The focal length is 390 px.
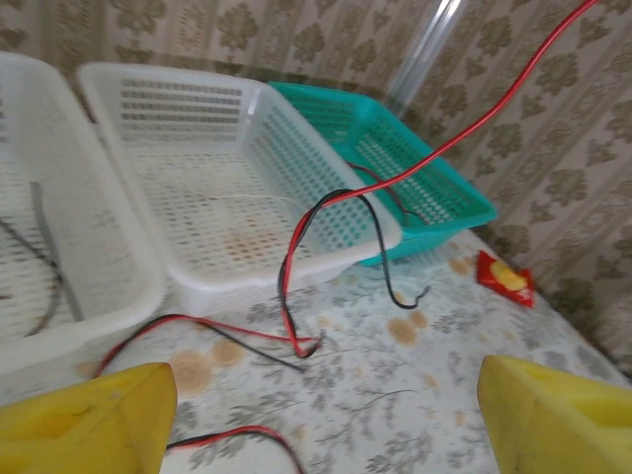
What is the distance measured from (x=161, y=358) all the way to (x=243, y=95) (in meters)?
0.393

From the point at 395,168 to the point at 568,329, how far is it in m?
0.402

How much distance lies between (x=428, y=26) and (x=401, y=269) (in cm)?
53.2

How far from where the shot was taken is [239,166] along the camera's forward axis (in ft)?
1.899

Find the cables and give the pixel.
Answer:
(282, 295)

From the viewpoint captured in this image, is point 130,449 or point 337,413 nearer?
point 130,449

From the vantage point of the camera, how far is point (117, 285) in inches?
11.74

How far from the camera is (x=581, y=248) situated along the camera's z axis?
26.32 inches

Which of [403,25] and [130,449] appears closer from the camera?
[130,449]

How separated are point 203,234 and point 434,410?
324 mm

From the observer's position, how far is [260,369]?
1.199 ft

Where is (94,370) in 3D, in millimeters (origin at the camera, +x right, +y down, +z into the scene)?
(-181, 107, 306)

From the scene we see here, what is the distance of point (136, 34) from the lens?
0.497m

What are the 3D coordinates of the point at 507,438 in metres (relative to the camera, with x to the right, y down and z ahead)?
(0.040, 0.043, 0.082)

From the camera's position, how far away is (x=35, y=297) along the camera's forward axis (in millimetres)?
323

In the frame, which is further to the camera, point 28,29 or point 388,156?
point 388,156

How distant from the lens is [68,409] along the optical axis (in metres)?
0.073

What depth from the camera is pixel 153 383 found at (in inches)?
3.33
